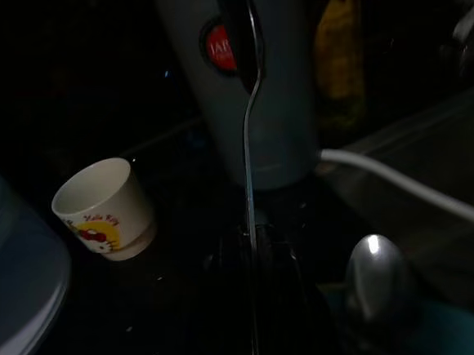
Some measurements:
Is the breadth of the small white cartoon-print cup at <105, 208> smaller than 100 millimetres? yes
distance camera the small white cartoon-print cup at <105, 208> The depth is 29.9 centimetres.
